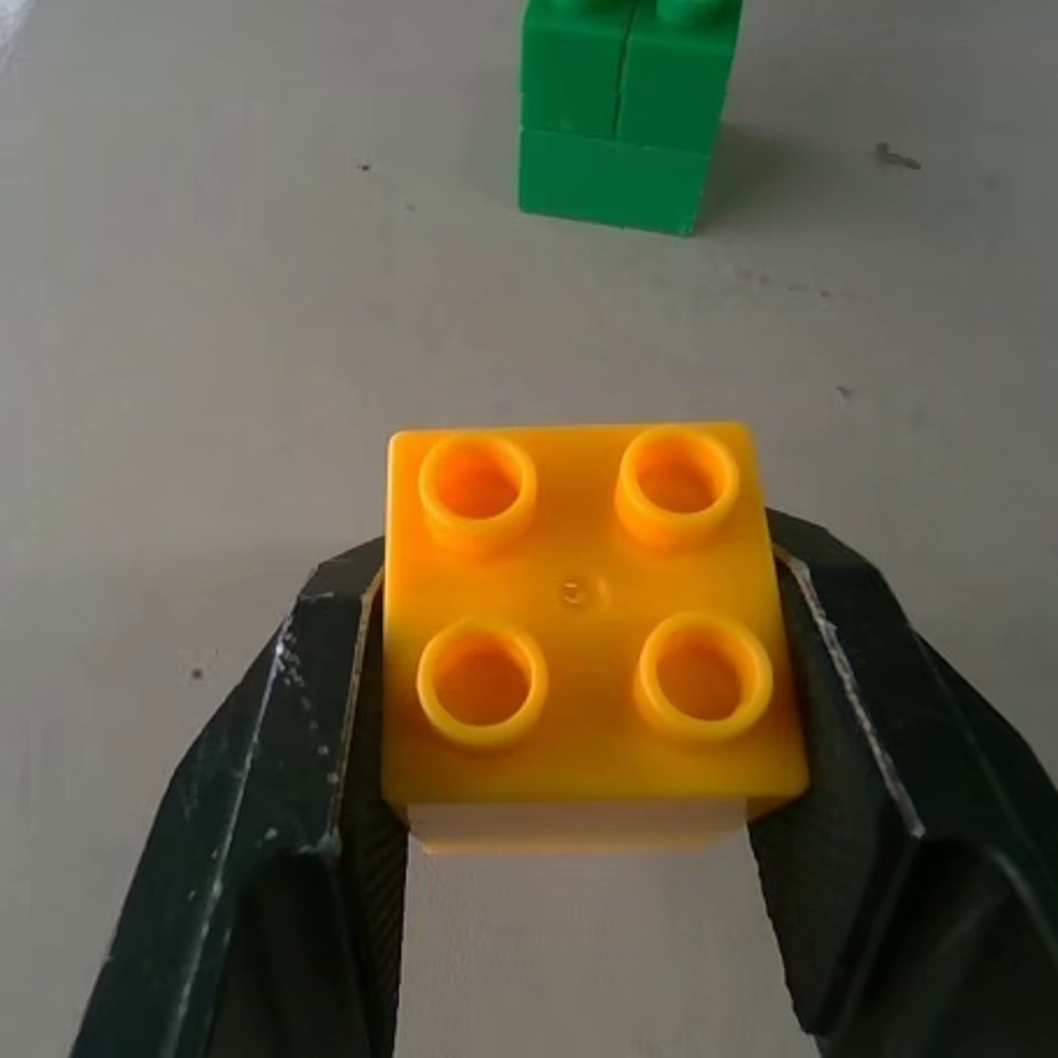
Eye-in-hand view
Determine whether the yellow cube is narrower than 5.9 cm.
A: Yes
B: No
A
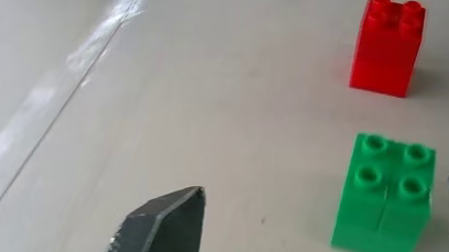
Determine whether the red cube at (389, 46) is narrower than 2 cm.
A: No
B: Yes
A
